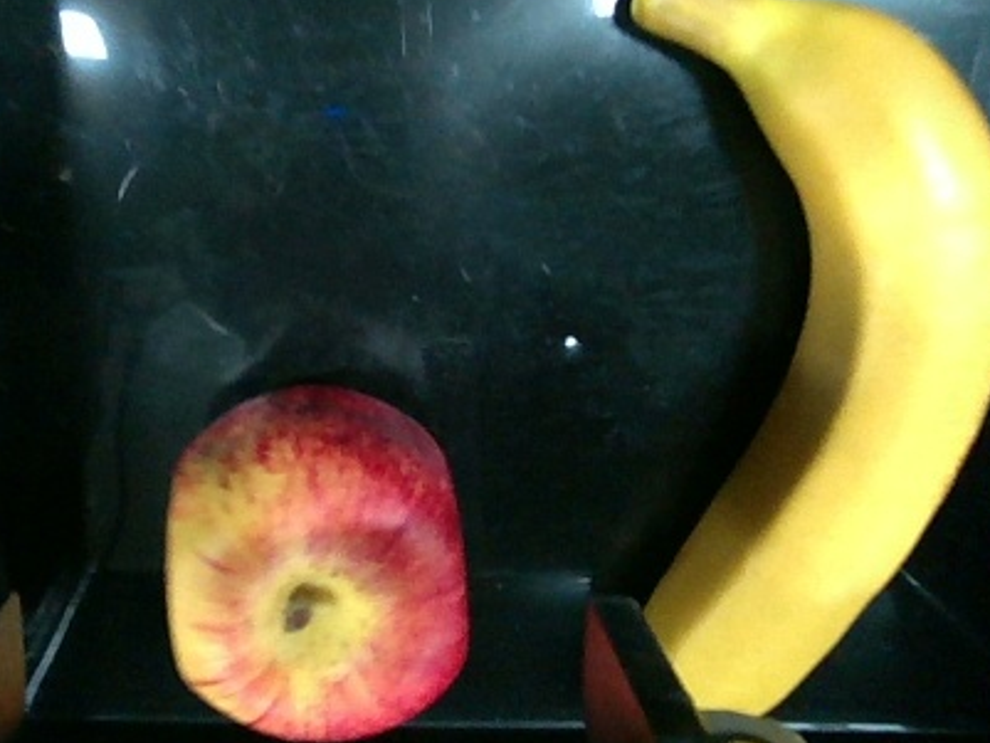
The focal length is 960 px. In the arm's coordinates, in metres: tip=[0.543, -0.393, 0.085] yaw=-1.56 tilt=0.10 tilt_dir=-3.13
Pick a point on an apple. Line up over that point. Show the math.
Apple: at (319, 561)
Going straight down, the gripper lands at: (310, 580)
Error right in the image ≈ 0.002 m
Error up in the image ≈ 0.004 m
Image right, in the arm's axes = (cos(yaw), sin(yaw)) = (cos(-1.56), sin(-1.56)) = (0.011, -1.000)
Image up, in the arm's axes = (-sin(yaw), cos(yaw)) = (1.000, 0.011)
Move = error right × image right + error up × image up = 0.002 × (0.011, -1.000) + 0.004 × (1.000, 0.011) = (0.004, -0.002) m
Target = tip + move = (0.543, -0.393) + (0.004, -0.002) = (0.547, -0.395) m
Length of the move = √(0.004² + (-0.002)²) = 0.004 m
Lined up already (within 0.02 m)? 0.004 < 0.02, so yes
